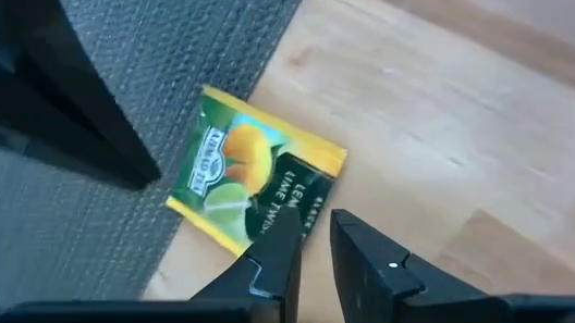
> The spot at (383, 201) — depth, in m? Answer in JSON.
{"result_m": 0.13}
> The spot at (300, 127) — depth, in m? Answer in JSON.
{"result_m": 0.15}
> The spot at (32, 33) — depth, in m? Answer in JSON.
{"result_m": 0.09}
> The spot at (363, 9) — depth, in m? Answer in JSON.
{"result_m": 0.14}
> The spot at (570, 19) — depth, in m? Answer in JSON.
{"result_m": 0.10}
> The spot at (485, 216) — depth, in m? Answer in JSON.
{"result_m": 0.11}
